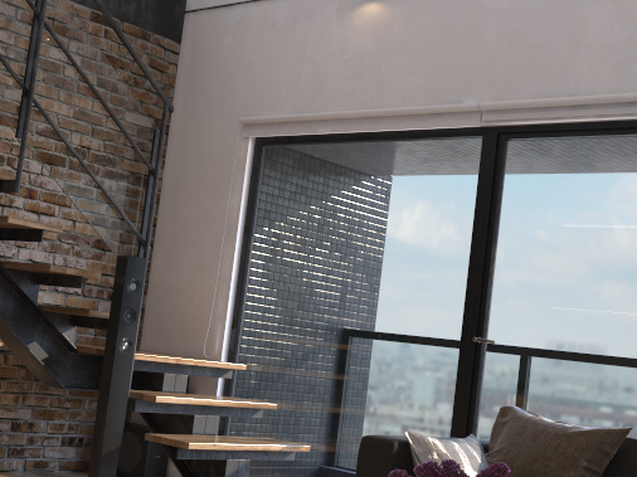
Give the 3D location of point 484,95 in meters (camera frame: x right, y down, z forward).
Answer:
(0.81, -0.70, 5.47)

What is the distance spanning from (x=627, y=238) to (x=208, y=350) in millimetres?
2537

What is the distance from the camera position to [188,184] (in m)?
6.72

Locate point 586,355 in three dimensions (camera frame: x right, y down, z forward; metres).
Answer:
(1.19, 0.52, 5.01)

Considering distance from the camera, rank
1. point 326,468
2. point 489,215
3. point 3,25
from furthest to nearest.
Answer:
1. point 326,468
2. point 489,215
3. point 3,25

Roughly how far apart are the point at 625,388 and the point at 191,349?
2.62m

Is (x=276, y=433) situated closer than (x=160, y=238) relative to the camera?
Yes

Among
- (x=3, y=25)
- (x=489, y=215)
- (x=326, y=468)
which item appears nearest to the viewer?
(x=3, y=25)

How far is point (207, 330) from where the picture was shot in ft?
21.1

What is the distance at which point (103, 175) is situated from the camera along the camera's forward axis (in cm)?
531

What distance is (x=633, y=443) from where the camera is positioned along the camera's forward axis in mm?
4256

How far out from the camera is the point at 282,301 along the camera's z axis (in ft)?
20.3

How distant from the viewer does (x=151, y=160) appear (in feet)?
18.1

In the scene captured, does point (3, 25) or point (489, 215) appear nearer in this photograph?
point (3, 25)

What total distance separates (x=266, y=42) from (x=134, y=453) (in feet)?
8.19

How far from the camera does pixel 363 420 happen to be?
225 inches

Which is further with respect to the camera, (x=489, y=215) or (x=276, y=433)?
(x=276, y=433)

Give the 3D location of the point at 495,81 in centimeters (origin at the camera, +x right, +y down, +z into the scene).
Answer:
(86, -76, 544)

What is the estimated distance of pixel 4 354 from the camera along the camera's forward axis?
6031mm

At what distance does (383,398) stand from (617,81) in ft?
6.30

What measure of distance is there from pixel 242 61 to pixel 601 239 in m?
2.53

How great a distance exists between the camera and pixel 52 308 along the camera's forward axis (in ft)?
18.1

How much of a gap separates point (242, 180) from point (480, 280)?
5.57ft
